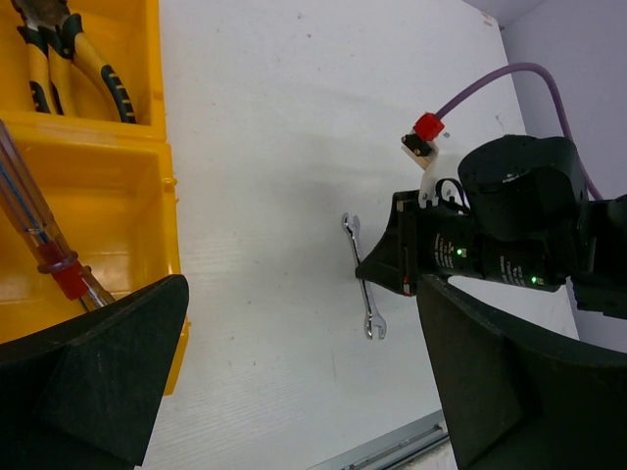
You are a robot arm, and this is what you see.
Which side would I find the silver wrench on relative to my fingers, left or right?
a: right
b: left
a

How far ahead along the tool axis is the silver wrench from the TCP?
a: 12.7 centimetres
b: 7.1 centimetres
a

